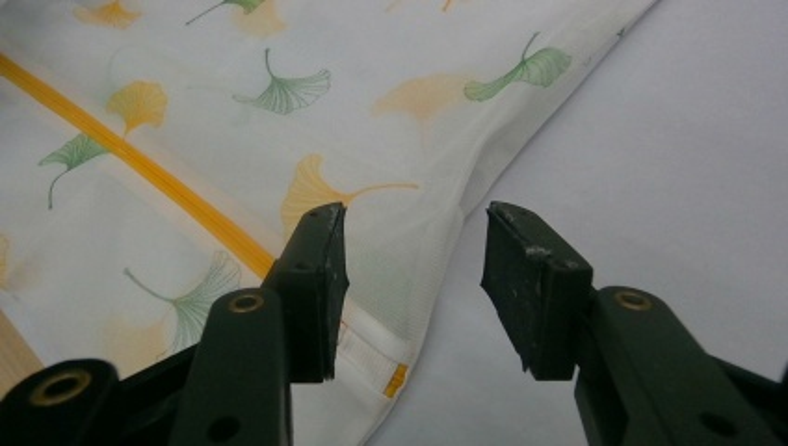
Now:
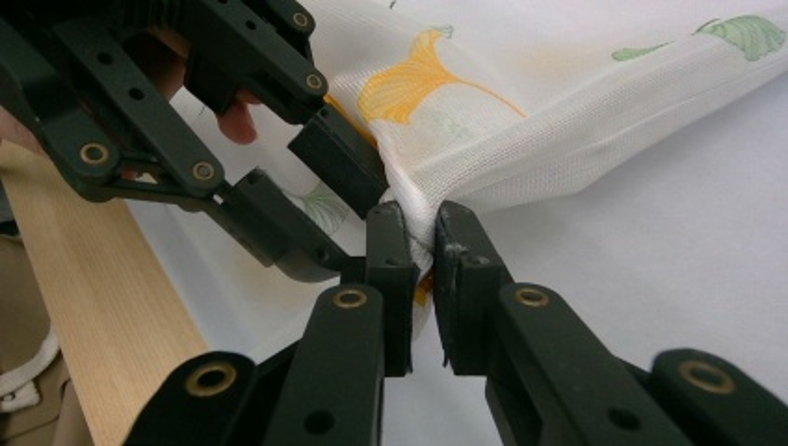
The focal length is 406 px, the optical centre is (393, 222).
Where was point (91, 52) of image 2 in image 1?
out of view
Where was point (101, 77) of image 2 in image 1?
out of view
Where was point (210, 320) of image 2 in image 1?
hidden
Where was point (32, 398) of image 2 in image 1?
out of view
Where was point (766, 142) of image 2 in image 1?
[554, 140]
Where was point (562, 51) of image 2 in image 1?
[390, 83]
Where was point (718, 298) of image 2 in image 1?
hidden
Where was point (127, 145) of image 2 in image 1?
out of view
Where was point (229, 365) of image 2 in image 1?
on the gripper
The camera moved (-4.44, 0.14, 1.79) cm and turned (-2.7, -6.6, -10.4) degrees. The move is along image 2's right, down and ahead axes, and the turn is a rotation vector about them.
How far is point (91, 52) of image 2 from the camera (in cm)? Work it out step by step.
Same point in image 1: out of view, so can't triangulate
Depth ~ 10.6 cm
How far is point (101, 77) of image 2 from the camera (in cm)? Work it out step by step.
Same point in image 1: out of view, so can't triangulate
Depth ~ 10.4 cm
